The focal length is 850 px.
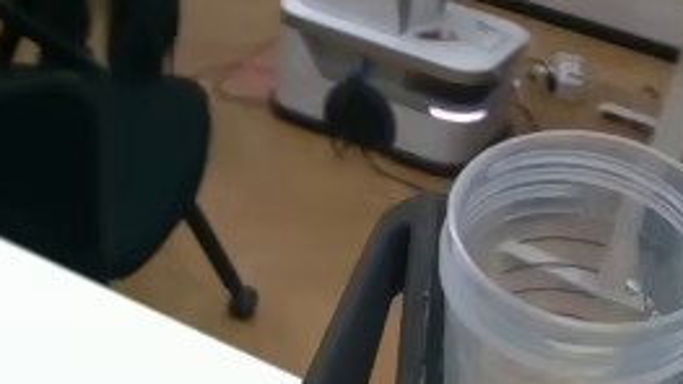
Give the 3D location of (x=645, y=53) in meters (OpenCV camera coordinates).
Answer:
(1.131, -0.521, 3.055)

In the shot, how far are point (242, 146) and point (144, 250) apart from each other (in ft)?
3.566

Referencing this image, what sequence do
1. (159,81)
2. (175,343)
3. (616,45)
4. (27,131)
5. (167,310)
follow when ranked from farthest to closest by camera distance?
1. (616,45)
2. (167,310)
3. (159,81)
4. (27,131)
5. (175,343)

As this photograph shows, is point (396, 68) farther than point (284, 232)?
Yes

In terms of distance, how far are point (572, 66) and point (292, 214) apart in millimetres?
1220

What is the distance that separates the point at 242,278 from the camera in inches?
65.33

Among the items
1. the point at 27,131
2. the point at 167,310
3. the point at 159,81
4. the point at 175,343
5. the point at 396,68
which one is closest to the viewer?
the point at 175,343

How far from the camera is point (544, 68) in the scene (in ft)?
8.897

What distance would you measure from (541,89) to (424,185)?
80.1 centimetres

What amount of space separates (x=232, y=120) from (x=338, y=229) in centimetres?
52.9

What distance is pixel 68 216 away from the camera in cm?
81.3

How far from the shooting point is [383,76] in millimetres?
2069

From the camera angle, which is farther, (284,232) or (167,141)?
(284,232)

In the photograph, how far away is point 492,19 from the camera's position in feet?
7.331

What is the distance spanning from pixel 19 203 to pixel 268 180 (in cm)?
118.0

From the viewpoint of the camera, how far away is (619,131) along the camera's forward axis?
242.9cm

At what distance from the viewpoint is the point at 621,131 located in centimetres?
243.3

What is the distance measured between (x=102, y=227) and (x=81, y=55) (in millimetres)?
581

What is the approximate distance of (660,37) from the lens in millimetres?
3031

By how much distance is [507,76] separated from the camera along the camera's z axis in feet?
6.955

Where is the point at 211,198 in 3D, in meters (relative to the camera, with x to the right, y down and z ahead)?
(-0.271, 0.017, 1.893)

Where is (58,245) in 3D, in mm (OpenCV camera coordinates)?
(-257, 51, 830)

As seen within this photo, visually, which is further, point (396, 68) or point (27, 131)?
point (396, 68)
